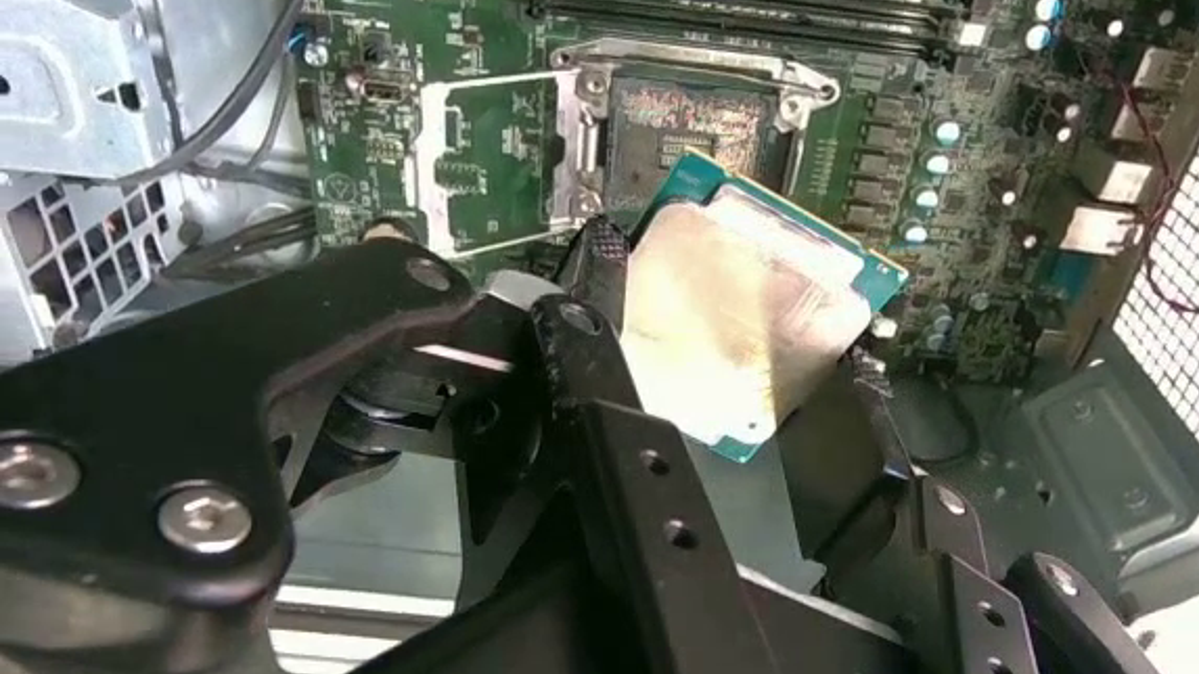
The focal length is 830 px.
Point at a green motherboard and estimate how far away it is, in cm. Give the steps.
Position in the image: (875, 45)
Edge pixels: (306, 128), (1128, 128)
Apparent size = 1128 - 306 = 822 px
Physical size ≈ 29.4 cm
Depth = focal length × physical size / apparent size = 830 × 29.4 / 822 = 29.7 cm
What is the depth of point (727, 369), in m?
0.15
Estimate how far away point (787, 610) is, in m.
0.09
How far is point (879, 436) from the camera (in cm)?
13.1
